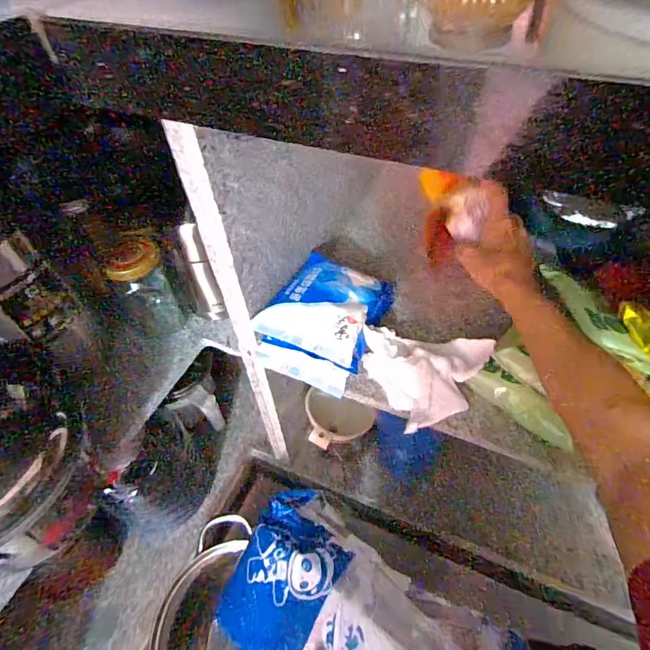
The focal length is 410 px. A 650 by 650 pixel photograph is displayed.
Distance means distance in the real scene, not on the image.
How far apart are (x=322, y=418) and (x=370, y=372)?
29.5cm

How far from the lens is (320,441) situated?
69.4 centimetres

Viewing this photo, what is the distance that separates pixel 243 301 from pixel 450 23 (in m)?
0.418

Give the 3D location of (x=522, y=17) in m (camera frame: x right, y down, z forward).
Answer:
(0.228, -0.354, 0.474)

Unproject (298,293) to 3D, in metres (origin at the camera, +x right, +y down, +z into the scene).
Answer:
(-0.032, -0.038, 0.493)

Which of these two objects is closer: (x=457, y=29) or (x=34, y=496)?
(x=34, y=496)

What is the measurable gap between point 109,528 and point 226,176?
616 mm

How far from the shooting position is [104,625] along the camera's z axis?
641mm

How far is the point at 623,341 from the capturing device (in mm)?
426

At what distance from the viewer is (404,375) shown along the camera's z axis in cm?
47.9

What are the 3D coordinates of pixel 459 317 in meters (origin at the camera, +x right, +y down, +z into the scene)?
(0.183, -0.010, 0.561)

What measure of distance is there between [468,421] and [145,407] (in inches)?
15.27

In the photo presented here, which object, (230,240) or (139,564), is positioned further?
(139,564)

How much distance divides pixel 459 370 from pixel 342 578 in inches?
10.13

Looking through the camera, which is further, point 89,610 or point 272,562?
point 89,610

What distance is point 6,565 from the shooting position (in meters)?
0.381

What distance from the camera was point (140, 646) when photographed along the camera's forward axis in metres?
0.648

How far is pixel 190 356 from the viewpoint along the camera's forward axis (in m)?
0.548

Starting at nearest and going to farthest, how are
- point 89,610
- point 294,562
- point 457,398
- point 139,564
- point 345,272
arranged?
point 294,562 < point 457,398 < point 345,272 < point 89,610 < point 139,564

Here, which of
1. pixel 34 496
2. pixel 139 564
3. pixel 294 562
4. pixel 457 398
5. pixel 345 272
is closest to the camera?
pixel 294 562

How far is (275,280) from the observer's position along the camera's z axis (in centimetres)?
49.0

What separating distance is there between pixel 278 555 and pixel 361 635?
0.271 feet

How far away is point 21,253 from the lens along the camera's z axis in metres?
0.418
